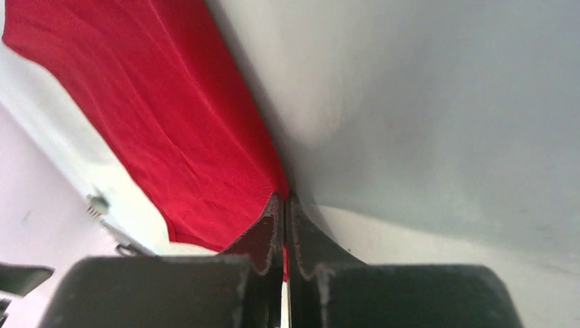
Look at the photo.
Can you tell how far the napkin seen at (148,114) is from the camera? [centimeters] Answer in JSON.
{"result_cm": 18.7}
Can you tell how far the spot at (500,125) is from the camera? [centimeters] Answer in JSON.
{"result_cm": 7.5}
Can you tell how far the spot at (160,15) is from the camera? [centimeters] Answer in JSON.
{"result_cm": 11.5}
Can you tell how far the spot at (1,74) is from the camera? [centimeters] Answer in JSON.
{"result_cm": 44.1}
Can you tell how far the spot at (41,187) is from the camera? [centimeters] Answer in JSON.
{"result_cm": 76.5}
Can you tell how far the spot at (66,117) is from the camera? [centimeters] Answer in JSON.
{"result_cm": 35.0}
